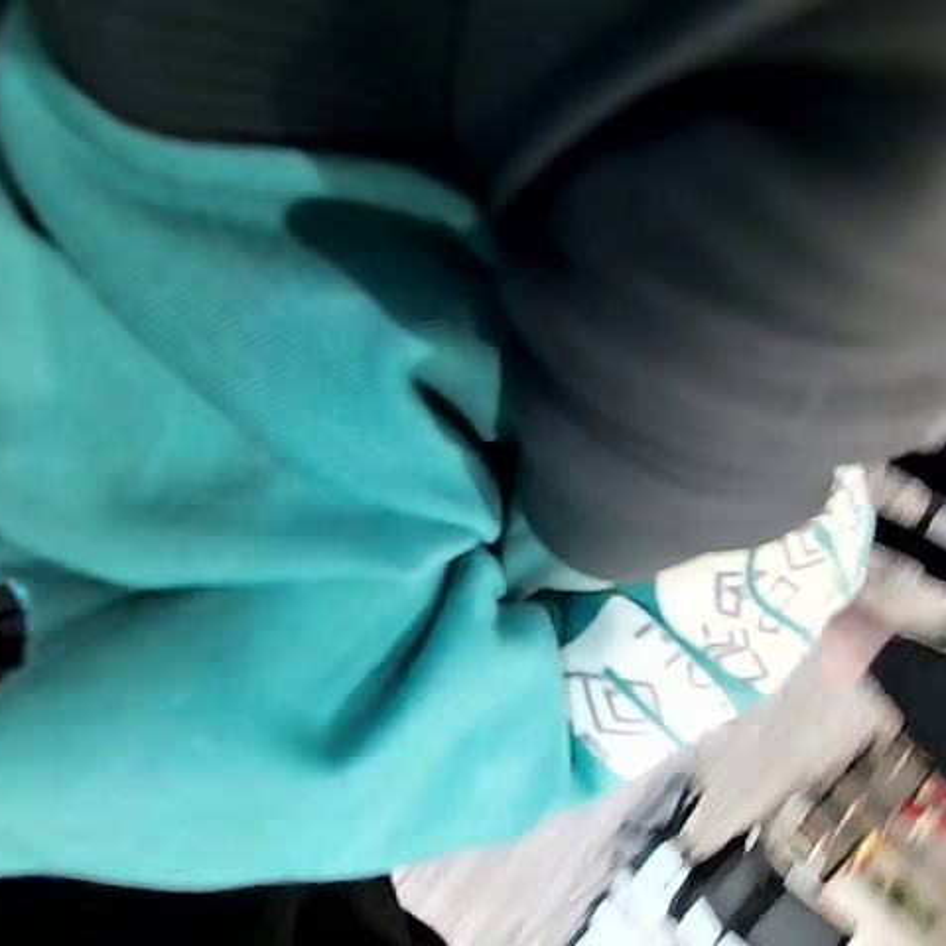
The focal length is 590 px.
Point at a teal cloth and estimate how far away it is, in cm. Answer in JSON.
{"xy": [288, 320], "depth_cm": 8.1}
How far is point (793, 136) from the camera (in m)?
0.061
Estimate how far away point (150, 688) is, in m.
0.089
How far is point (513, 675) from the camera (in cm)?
10.6
